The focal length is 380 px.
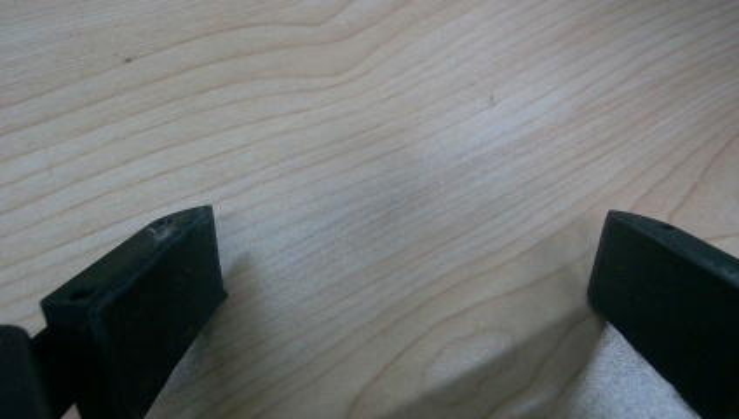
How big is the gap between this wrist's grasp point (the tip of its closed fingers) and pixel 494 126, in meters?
0.044

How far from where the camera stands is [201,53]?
13.0cm

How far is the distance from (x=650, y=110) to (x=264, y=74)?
126 millimetres

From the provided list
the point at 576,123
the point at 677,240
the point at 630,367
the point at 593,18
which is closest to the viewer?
the point at 677,240

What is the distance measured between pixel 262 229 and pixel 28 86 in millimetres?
97

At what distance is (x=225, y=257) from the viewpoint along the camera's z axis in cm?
9.9

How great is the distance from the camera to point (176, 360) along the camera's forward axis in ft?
0.227

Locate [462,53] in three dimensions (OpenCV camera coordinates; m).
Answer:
(0.032, -0.054, 0.130)

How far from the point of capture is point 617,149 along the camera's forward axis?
0.373ft

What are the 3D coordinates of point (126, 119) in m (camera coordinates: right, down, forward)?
(-0.076, -0.028, 0.118)

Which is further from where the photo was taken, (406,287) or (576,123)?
(576,123)

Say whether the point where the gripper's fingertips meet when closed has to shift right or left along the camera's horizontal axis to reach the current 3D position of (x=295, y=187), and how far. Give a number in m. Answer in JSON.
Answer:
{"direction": "left", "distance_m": 0.031}

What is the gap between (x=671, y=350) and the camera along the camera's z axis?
0.067 metres

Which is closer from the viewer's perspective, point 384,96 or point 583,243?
point 583,243

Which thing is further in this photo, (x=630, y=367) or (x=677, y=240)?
(x=630, y=367)

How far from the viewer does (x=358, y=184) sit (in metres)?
0.108

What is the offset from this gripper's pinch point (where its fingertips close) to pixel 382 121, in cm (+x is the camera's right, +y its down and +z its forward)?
(-0.6, -3.5, 0.4)

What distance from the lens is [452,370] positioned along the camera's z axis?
0.088m

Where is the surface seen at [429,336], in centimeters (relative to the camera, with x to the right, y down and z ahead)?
(1.4, 3.0, 9.1)

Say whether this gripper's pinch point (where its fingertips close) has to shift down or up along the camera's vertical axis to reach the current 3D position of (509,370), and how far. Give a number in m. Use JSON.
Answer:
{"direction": "down", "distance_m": 0.030}

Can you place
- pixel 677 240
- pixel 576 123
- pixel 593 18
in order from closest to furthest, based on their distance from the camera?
pixel 677 240, pixel 576 123, pixel 593 18

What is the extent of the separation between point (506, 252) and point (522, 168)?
0.027 metres

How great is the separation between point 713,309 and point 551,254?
4.1 centimetres

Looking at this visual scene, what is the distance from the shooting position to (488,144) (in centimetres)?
11.4

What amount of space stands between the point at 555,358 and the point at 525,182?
1.86 inches

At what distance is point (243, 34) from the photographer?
13.4cm
